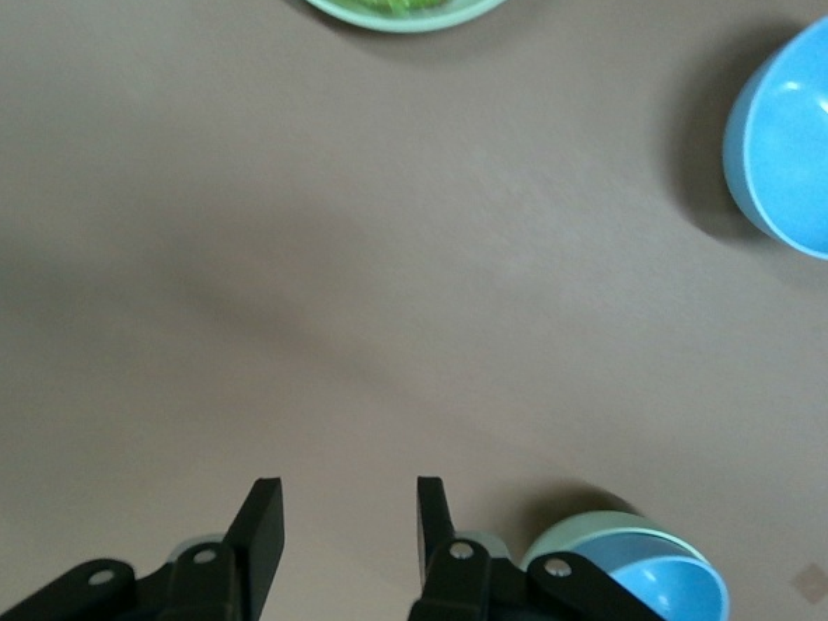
- the blue bowl seen at (776, 131) distance along gripper axis (mm): 177
- left/right shift for the blue bowl seen at (776, 131) (mm; use signs: + is left): -249
